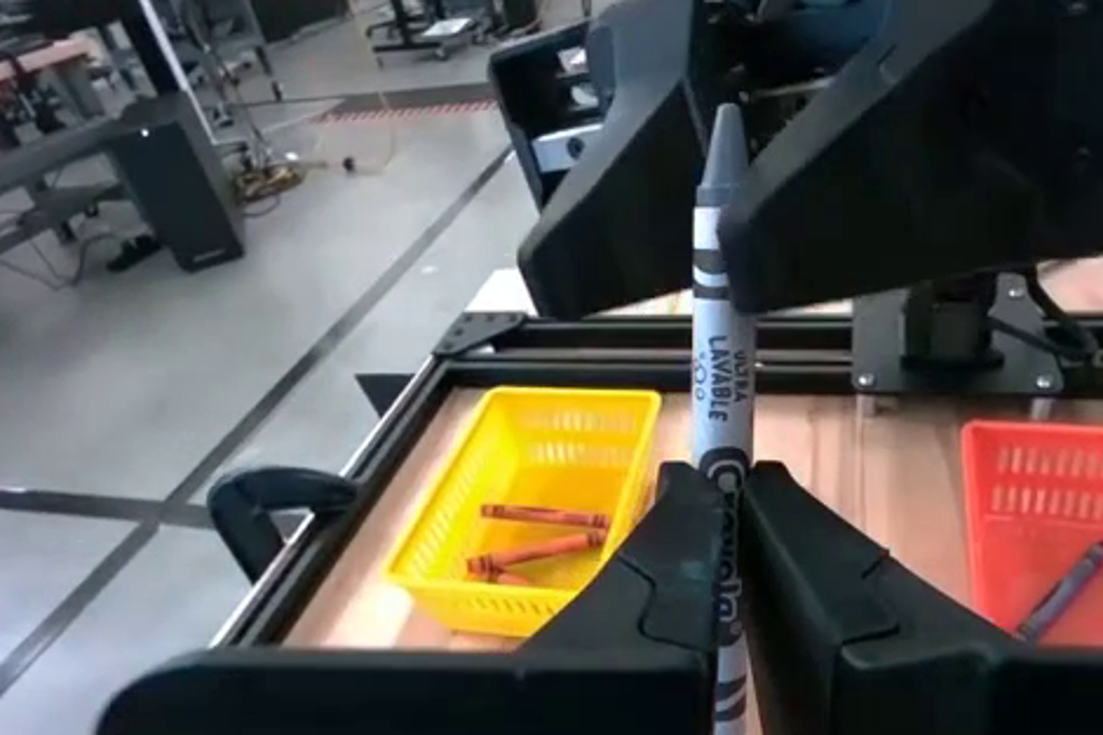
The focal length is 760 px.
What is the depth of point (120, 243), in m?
3.255
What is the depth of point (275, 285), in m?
2.826
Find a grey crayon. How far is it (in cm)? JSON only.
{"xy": [719, 327], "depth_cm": 9.7}
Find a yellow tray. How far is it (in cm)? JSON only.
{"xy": [552, 447], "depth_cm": 48.7}
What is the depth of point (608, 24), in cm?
15.2
